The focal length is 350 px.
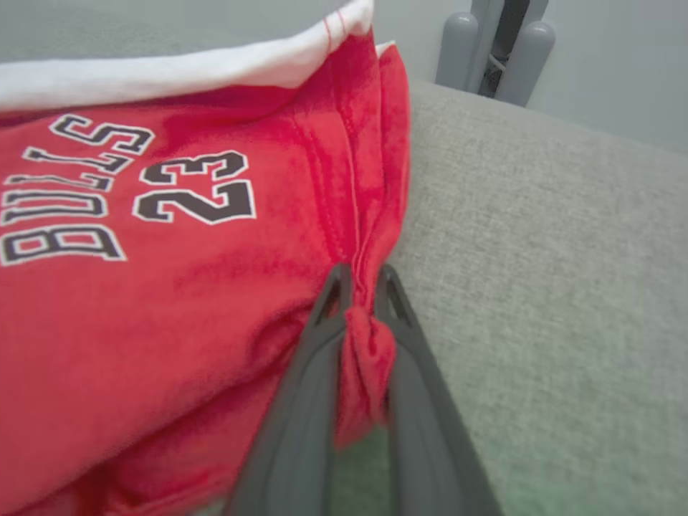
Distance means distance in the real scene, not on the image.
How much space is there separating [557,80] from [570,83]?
0.055ft

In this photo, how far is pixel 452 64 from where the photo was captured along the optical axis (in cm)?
46.2

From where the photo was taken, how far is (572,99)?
45.5 cm

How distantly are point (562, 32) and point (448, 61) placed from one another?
13.4 centimetres

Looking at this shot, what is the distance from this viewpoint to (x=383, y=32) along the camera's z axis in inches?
18.28

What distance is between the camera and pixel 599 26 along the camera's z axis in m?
0.378

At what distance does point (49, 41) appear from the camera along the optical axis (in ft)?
0.687

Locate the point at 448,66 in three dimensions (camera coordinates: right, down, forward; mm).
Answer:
(139, -253, 466)

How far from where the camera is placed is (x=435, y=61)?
1.551 feet

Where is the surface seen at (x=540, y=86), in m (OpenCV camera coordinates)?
(0.262, -0.229, 0.459)

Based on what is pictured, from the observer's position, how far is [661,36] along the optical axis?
355mm

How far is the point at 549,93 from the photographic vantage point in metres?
0.461

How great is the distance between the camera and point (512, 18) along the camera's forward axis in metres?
0.412

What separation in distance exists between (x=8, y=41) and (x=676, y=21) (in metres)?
0.569

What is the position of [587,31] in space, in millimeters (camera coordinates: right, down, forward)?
(278, -260, 388)
